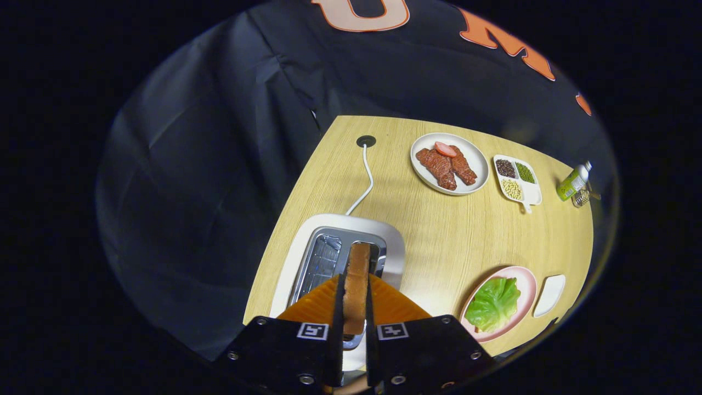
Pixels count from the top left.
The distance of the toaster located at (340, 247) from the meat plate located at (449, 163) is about 13.5 inches.
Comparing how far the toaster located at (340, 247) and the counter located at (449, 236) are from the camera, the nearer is the toaster.
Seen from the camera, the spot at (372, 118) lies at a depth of 22.3 inches.
